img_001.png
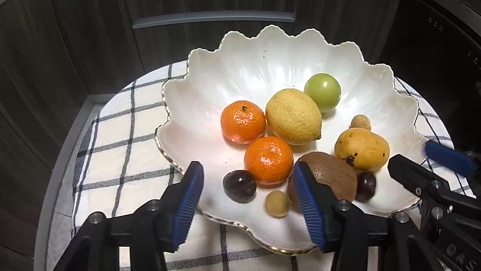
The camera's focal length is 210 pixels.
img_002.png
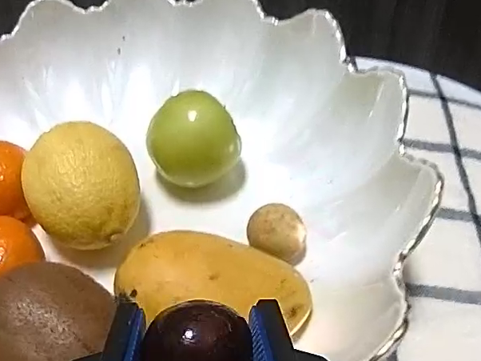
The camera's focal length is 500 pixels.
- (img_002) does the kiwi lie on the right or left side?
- Left.
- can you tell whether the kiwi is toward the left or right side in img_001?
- Right.
